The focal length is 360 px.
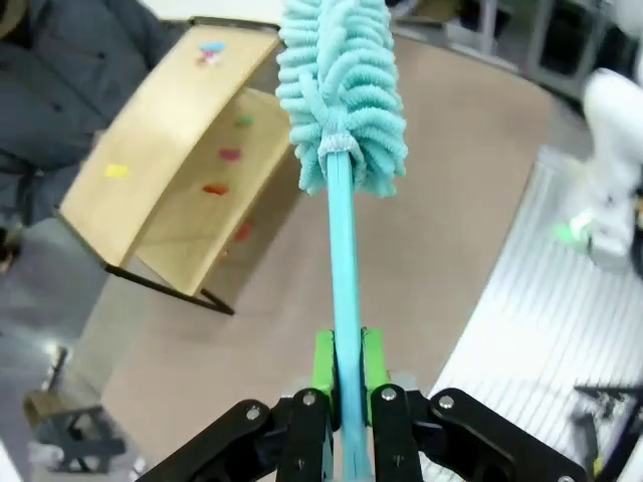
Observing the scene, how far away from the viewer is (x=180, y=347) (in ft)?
2.382

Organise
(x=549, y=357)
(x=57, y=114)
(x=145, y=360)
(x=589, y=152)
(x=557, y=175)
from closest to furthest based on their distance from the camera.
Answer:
(x=57, y=114) < (x=549, y=357) < (x=145, y=360) < (x=557, y=175) < (x=589, y=152)

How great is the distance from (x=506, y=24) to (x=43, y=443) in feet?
12.086

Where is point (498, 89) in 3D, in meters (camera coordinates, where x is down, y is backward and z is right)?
(-0.377, -0.748, 0.414)

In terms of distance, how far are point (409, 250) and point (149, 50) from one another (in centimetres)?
69.1

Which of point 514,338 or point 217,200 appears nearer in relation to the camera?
point 217,200

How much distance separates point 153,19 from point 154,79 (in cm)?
26.1

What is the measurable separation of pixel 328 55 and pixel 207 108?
369 millimetres

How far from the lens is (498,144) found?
2.322ft

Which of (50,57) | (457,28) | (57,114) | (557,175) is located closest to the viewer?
(50,57)

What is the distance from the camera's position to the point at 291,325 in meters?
0.688

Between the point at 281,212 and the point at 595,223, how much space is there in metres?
0.713

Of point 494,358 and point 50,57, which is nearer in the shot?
point 50,57

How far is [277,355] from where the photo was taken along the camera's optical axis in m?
0.675

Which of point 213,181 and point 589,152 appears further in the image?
point 589,152

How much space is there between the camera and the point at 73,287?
79.78 inches

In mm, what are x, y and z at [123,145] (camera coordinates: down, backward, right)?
(-154, -476, -304)

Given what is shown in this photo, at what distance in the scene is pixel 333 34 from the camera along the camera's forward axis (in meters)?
0.138

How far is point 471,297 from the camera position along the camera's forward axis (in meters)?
0.628

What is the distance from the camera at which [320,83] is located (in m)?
0.138

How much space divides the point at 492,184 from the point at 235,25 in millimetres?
567

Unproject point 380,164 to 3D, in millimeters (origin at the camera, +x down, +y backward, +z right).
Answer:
(-35, -148, 23)

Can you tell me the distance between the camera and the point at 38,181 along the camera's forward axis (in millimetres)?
625
